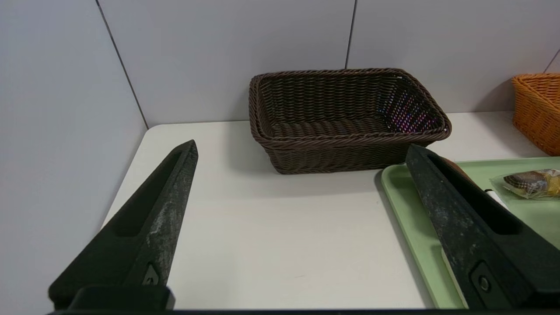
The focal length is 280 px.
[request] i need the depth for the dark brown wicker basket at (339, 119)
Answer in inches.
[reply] 22.8
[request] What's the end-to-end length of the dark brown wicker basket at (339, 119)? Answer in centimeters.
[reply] 29.5
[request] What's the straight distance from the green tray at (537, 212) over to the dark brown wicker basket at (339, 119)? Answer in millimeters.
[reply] 346
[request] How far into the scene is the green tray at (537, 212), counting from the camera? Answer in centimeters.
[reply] 41.1
